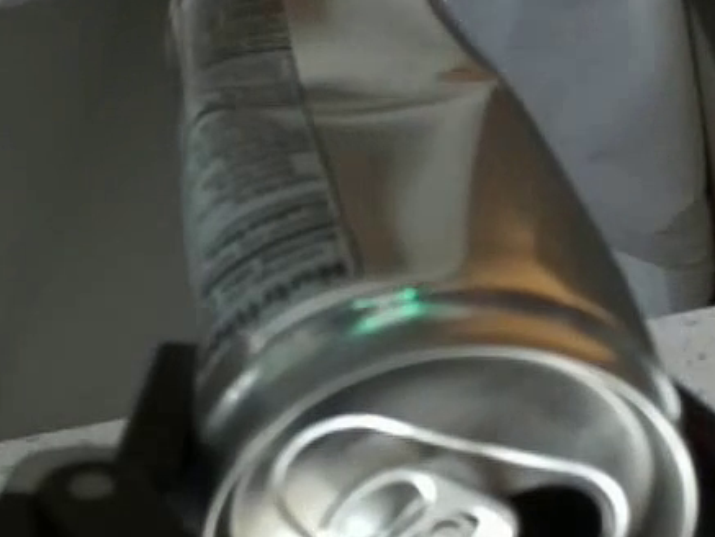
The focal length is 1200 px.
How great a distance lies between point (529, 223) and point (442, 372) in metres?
0.02

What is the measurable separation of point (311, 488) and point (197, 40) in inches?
3.70

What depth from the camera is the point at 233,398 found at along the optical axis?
13.6 cm

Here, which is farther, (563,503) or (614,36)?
(614,36)

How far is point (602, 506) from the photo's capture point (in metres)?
0.14

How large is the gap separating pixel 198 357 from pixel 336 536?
0.03 m

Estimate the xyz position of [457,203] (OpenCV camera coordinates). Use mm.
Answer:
(12, -8, 149)

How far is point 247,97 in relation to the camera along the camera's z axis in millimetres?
178

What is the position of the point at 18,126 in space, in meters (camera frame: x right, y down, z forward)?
(-0.169, -0.071, 0.581)

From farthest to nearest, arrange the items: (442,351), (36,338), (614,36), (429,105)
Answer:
(36,338)
(614,36)
(429,105)
(442,351)

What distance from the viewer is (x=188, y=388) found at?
0.468ft

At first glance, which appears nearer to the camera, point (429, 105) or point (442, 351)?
point (442, 351)

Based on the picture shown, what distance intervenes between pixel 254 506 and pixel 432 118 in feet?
0.20

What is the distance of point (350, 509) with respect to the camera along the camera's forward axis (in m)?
0.14

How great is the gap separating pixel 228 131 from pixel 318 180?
24 mm

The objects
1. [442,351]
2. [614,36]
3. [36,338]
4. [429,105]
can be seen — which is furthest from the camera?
[36,338]

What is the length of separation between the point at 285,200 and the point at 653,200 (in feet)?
1.15

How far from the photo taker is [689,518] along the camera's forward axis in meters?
0.14

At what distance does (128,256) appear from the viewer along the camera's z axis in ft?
1.87

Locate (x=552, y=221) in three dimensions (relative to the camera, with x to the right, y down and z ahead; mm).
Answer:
(23, -6, 152)

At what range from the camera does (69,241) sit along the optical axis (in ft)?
1.88

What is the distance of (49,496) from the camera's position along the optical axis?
0.388ft

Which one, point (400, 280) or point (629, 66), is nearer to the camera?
point (400, 280)
